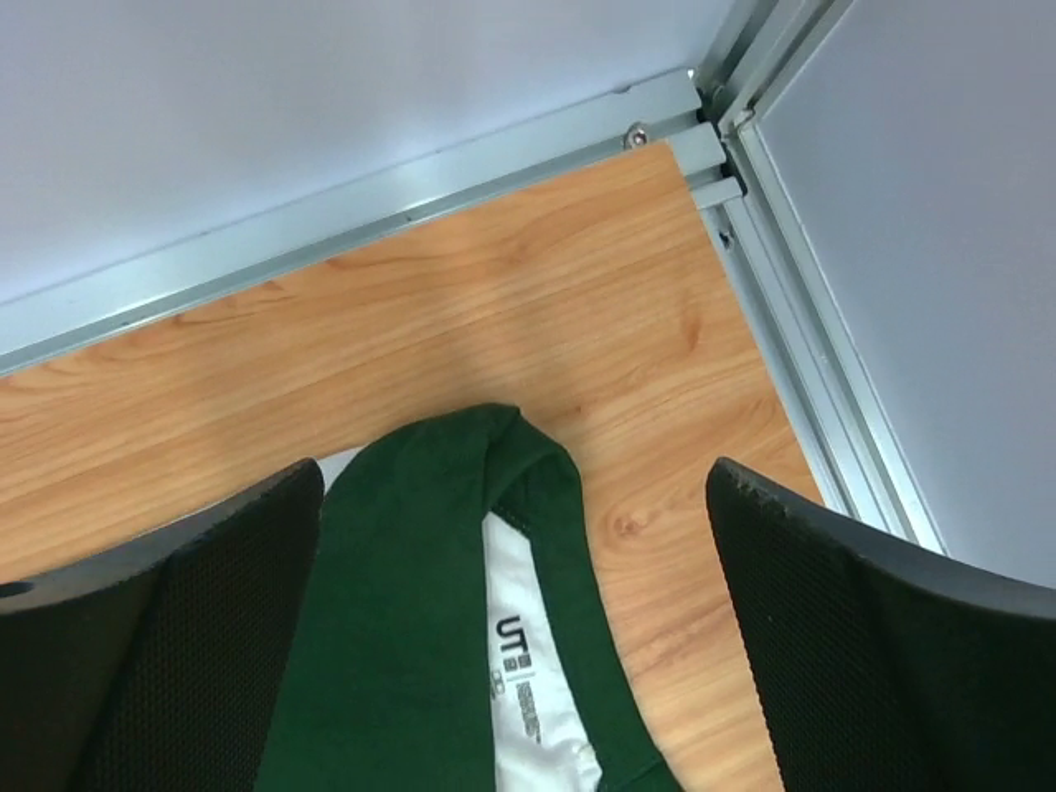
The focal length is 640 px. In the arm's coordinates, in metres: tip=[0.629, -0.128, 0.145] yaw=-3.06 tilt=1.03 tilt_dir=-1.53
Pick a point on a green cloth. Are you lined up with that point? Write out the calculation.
Green cloth: pixel (383, 708)
Going straight down, the gripper lands at: (502, 488)
Error right in the image ≈ -0.045 m
Error up in the image ≈ -0.084 m
Image right, in the arm's axes = (cos(yaw), sin(yaw)) = (cos(-3.06), sin(-3.06)) = (-0.997, -0.082)
Image up, in the arm's axes = (-sin(yaw), cos(yaw)) = (0.082, -0.997)
Move = error right × image right + error up × image up = -0.045 × (-0.997, -0.082) + (-0.084) × (0.082, -0.997) = (0.038, 0.087) m
Target = tip + move = (0.629, -0.128) + (0.038, 0.087) = (0.667, -0.041) m
Length of the move = √(0.038² + 0.087²) = 0.095 m
Lined up (within 0.02 m)? 0.095 ≥ 0.02, so no
